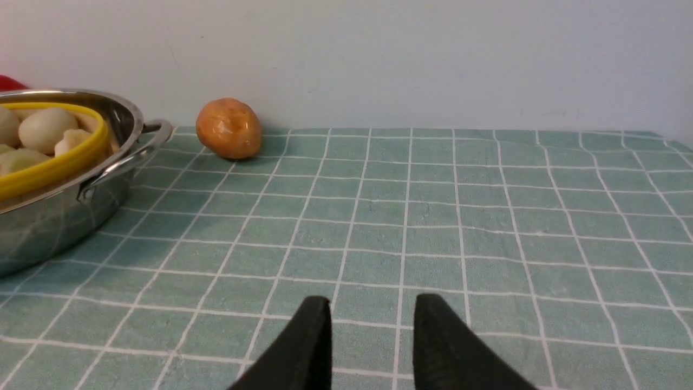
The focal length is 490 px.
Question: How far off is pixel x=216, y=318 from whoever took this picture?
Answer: Close to 35.2 centimeters.

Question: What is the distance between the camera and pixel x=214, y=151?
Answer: Roughly 53.5 centimeters.

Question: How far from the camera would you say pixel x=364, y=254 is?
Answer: I'd say 40.3 centimeters.

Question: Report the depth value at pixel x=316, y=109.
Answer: Around 58.8 centimeters.

